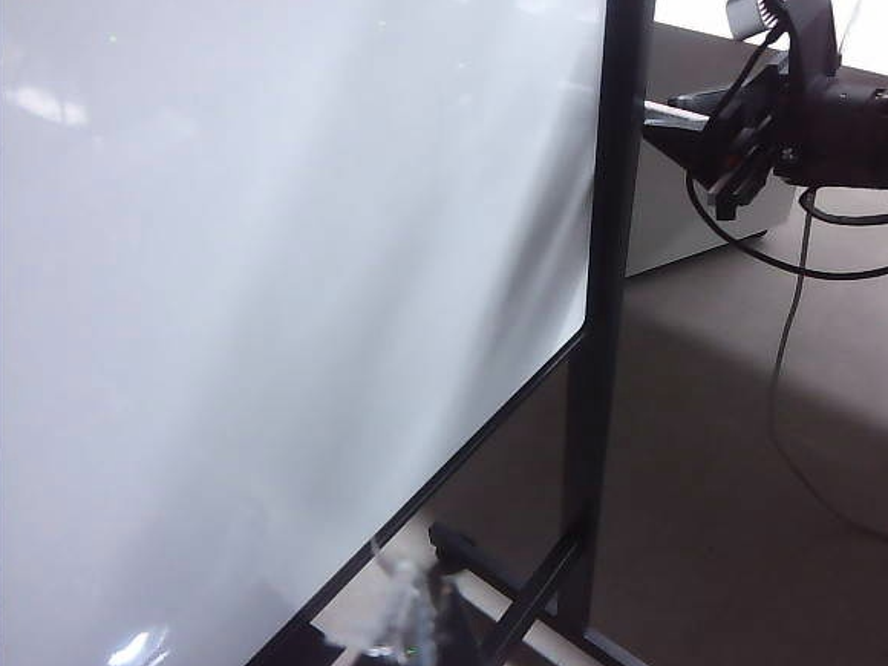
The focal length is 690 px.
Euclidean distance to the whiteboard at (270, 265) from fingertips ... 22.2 cm
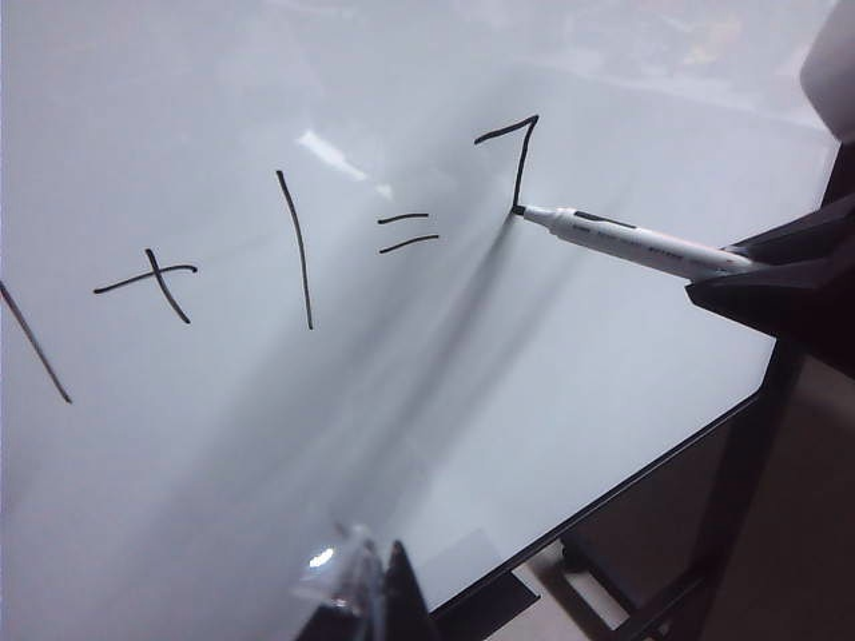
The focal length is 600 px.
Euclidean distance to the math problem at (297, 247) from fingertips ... 16.7 cm
